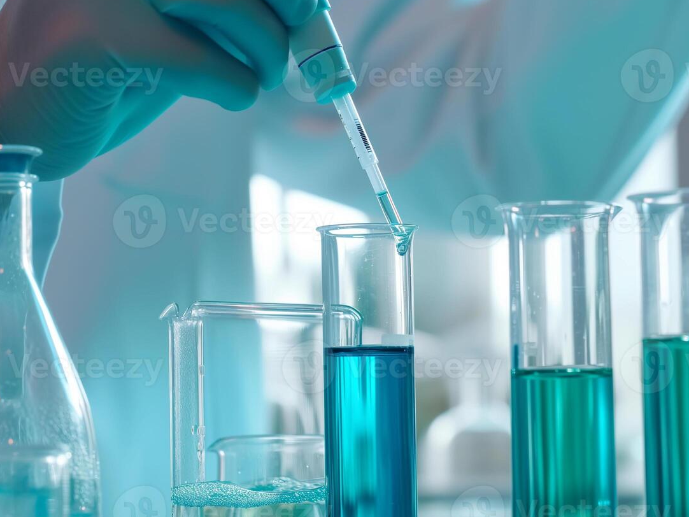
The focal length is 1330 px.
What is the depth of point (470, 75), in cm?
47.9
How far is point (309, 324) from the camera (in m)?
0.332
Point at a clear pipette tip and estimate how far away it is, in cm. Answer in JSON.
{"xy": [372, 169], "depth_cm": 35.1}
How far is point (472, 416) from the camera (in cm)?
50.1
